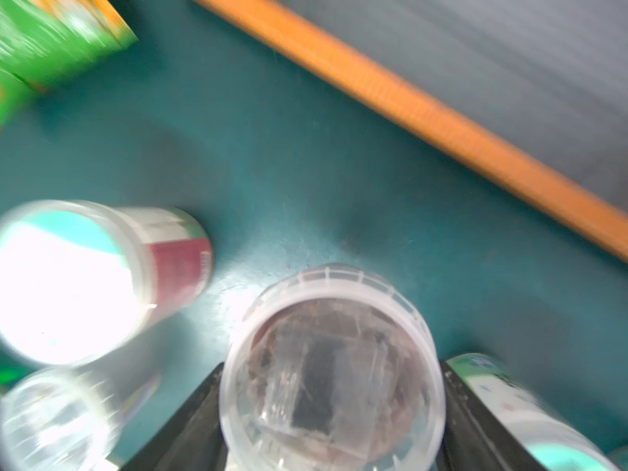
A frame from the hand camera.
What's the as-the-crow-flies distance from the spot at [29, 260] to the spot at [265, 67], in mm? 194
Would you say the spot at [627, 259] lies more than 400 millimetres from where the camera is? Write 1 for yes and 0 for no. 0
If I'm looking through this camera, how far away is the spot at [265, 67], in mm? 218
